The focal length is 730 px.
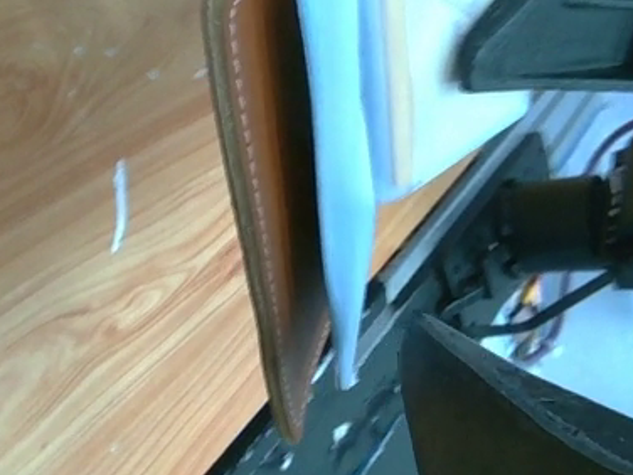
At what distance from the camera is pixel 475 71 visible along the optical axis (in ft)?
0.626

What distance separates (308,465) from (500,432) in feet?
0.816

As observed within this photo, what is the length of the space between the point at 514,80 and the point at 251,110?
12.2 centimetres

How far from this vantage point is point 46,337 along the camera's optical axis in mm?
228

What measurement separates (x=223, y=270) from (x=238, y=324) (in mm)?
24

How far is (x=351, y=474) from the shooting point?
366mm

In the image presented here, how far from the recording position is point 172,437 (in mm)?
271

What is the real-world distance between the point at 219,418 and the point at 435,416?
0.584 feet

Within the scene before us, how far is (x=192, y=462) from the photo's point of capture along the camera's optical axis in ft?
0.916

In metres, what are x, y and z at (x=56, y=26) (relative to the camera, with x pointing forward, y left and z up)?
(0.238, 0.089, 0.072)

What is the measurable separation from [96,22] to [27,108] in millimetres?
46

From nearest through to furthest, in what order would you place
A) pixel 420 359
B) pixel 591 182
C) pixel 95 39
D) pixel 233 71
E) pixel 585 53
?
pixel 233 71
pixel 420 359
pixel 585 53
pixel 95 39
pixel 591 182

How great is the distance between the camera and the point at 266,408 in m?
0.320

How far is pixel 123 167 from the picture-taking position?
25.9cm

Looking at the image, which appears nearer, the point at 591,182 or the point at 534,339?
the point at 591,182

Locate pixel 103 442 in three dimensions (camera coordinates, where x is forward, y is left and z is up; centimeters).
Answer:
(24.4, 7.4, -7.1)

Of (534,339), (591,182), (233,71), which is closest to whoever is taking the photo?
(233,71)

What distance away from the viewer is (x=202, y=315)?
0.289m

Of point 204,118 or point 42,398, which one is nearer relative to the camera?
point 42,398

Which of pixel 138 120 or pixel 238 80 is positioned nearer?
pixel 238 80

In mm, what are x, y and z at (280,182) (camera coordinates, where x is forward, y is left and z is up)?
(118, 6, 9)

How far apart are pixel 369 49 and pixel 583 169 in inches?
21.46

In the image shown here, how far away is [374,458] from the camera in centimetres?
38.0
